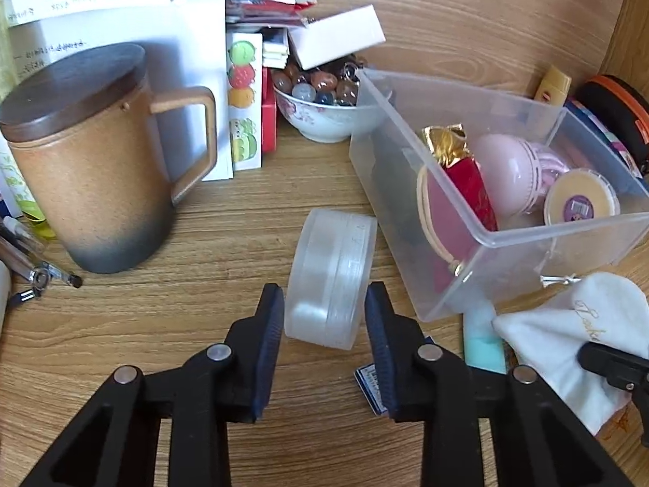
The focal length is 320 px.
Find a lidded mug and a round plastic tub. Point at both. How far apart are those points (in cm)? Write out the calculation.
Lidded mug: pixel (93, 167), depth: about 11.4 cm
Round plastic tub: pixel (332, 279), depth: about 11.2 cm
Gap across the image: about 11.5 cm
Depth gap = 11.4 - 11.2 = 0.2 cm
Total distance = sqrt(gap across the image^2 + depth gap^2) = sqrt(11.5^2 + 0.2^2) = 11.5 cm
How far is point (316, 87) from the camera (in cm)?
23.1
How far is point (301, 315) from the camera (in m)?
0.114
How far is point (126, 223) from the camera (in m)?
0.146
